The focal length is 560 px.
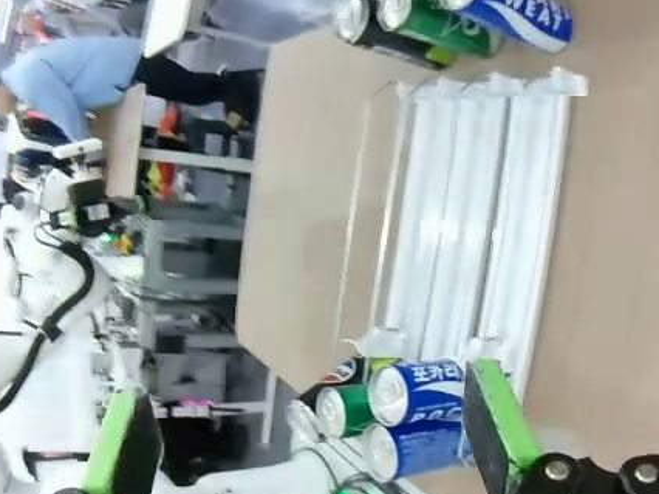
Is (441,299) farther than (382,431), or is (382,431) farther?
(441,299)

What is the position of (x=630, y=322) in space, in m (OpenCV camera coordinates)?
(0.287, 0.074, 0.484)

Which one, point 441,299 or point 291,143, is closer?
point 441,299

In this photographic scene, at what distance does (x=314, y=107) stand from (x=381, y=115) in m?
0.261

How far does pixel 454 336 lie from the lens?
27.30 inches

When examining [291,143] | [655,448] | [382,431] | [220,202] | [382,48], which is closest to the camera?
[655,448]

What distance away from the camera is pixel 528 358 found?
590 millimetres

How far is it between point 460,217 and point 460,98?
16.2 cm

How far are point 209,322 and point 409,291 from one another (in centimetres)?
282.9

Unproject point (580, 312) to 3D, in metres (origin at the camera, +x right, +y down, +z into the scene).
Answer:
(0.265, 0.069, 0.553)

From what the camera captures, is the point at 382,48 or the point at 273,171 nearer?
the point at 382,48

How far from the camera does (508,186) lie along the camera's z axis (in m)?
0.643

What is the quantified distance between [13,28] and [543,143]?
4.397m

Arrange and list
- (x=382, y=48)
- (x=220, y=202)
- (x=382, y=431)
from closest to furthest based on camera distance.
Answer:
(x=382, y=431) → (x=382, y=48) → (x=220, y=202)

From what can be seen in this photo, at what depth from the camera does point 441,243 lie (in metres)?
0.737

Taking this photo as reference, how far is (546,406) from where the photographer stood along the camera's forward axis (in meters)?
0.581

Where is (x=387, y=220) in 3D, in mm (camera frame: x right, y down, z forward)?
(88, -40, 852)

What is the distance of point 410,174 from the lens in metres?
0.805

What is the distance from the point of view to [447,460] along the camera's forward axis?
56.2 centimetres

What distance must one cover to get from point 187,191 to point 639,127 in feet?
10.618

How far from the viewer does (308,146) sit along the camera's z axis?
114.4 centimetres

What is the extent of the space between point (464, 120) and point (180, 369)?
3.043 metres

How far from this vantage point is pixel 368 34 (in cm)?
67.2
